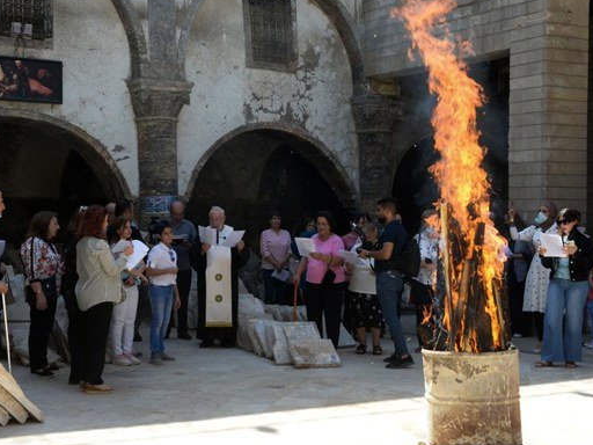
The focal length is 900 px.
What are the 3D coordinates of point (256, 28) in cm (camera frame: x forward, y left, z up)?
(1672, 74, 360)

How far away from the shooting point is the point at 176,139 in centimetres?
1555

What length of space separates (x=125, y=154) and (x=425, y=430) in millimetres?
9734

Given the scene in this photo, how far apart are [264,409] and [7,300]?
3357 mm

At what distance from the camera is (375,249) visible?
1006 cm

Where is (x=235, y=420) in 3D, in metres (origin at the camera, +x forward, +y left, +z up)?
(7.00, 0.47, -1.53)

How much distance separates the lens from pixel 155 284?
33.0ft

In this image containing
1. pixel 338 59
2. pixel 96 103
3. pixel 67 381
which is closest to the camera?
pixel 67 381

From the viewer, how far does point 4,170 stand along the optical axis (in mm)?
18051

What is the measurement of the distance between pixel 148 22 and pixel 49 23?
1702 mm

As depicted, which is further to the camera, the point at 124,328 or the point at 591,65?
the point at 591,65

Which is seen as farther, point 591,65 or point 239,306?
point 591,65

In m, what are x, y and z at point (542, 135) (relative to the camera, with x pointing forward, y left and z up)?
(13.36, -3.61, 1.28)

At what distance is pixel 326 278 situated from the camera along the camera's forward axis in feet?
35.6

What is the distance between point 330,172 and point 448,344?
12.1m

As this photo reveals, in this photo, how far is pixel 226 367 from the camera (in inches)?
379

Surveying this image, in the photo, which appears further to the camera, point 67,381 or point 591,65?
point 591,65

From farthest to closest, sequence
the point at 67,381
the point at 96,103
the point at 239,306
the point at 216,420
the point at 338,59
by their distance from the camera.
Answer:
the point at 338,59 > the point at 96,103 > the point at 239,306 > the point at 67,381 > the point at 216,420

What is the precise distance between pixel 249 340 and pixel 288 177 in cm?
973

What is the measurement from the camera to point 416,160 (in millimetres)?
18817

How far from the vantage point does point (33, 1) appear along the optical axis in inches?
562

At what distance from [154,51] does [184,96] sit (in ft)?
2.97

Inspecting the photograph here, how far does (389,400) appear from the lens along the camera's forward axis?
7.84 meters
